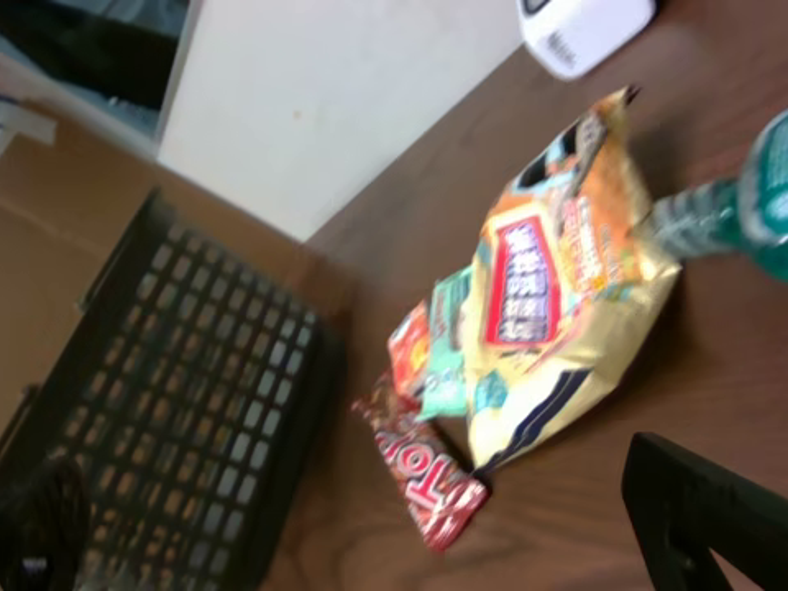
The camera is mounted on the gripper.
the yellow snack bag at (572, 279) approach depth from the fingertips (millimeters) = 198
end effector lateral offset to the yellow snack bag (millimeters; positive means right) = +126
the mouthwash bottle position wrt fingertips (millimeters; positive means right and down and forward) = [+162, -17, +118]
the teal packet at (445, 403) lateral side vs the fingertips = right
end effector to the teal packet axial (millimeters) = 223
